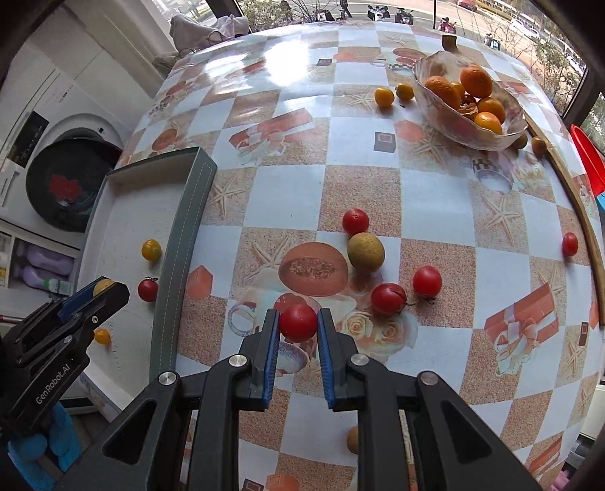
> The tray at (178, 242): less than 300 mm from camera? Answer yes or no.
Yes.
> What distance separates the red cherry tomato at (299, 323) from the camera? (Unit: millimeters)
112 mm.
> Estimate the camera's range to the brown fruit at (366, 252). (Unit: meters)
0.144 m.
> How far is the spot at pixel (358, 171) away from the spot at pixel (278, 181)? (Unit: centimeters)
7.2 cm.
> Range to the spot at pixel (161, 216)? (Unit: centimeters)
22.8 cm.
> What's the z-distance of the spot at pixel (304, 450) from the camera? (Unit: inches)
5.5 in.
